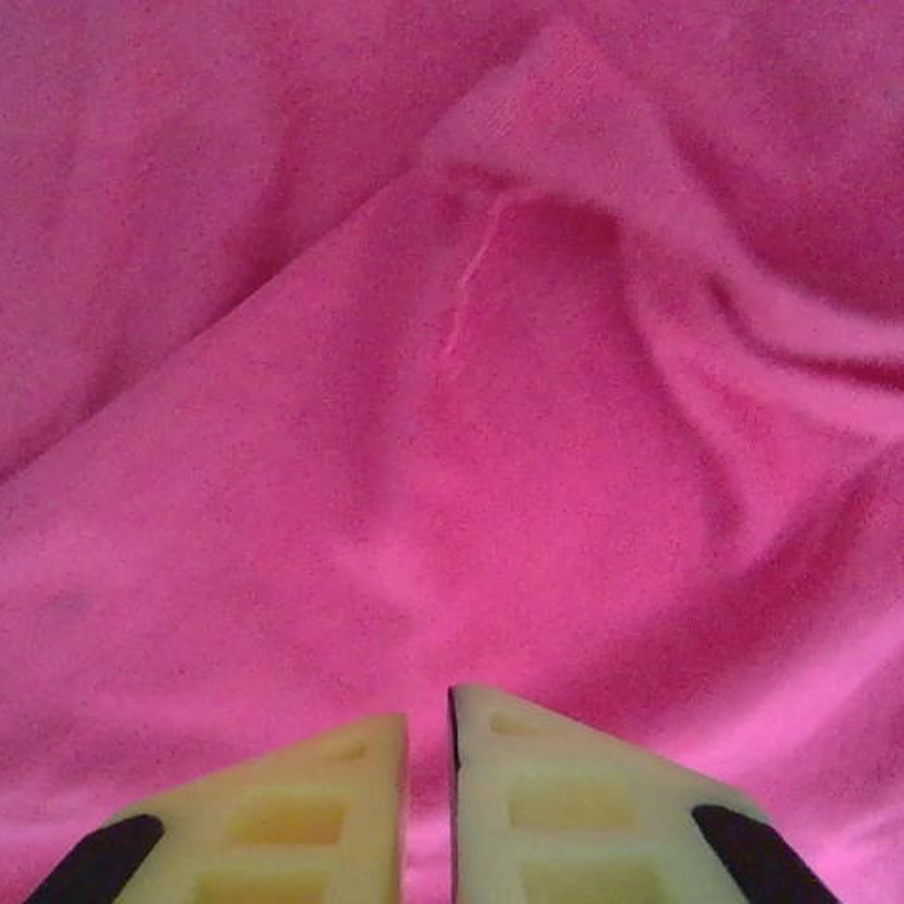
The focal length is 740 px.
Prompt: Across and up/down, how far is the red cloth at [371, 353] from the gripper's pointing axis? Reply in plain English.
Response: The gripper should go 0.01 m left and 0.03 m up.

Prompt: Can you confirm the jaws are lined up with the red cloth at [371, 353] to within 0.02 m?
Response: No.

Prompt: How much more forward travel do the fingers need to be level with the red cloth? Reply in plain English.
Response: 0.05 m forward.

